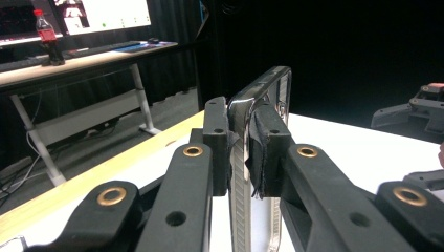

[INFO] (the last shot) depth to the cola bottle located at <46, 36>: 1.0 m.
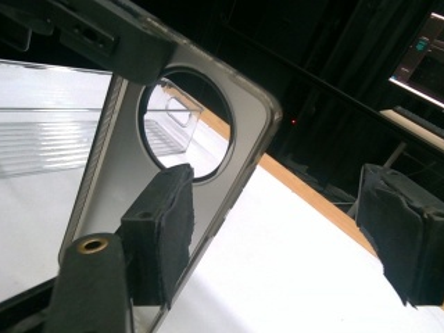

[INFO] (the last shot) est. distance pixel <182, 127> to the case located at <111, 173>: 0.3 m.
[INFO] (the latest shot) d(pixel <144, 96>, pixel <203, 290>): 0.2 m.
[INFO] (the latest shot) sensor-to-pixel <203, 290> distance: 0.3 m.
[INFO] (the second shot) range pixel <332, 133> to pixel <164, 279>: 2.1 m.
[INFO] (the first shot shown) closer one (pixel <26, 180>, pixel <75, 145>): Pixel <26, 180>.
